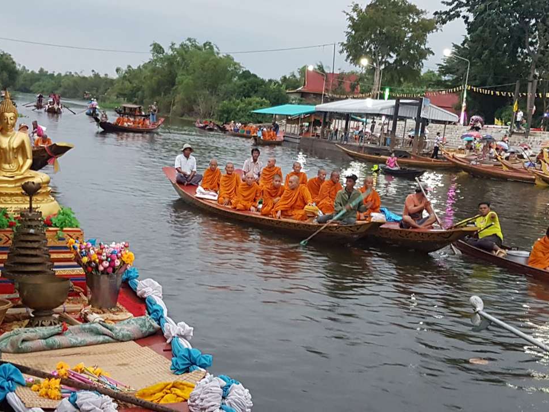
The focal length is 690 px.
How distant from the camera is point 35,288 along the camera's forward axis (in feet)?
19.5

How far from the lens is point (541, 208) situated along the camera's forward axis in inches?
933

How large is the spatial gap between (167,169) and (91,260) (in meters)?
11.9

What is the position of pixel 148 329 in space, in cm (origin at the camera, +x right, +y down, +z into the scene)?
(-115, 113, 629)

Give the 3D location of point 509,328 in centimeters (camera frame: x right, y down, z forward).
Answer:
(164, 85, 484)

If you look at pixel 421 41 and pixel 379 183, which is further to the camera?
pixel 421 41

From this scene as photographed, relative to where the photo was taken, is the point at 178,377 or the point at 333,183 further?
the point at 333,183

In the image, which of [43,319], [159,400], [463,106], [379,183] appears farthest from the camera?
[463,106]

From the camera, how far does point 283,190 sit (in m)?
14.7

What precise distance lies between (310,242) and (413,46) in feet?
149

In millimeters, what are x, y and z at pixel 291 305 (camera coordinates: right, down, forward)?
(240, 1424, 9849)

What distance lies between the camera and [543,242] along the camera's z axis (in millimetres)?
12418

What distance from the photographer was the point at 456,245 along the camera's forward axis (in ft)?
46.1

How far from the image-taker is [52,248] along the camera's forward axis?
6.95 meters

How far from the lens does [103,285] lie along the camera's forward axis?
6575mm

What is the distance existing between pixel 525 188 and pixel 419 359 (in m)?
23.8

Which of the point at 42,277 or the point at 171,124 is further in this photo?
the point at 171,124

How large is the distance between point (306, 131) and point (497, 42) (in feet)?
48.5

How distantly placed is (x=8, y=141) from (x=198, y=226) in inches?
282

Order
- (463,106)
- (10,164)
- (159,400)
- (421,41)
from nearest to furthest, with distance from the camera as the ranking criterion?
1. (159,400)
2. (10,164)
3. (463,106)
4. (421,41)

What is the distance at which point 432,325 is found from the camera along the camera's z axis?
31.2 feet

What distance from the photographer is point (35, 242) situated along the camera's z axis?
623cm

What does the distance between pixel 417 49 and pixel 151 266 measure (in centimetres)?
4862
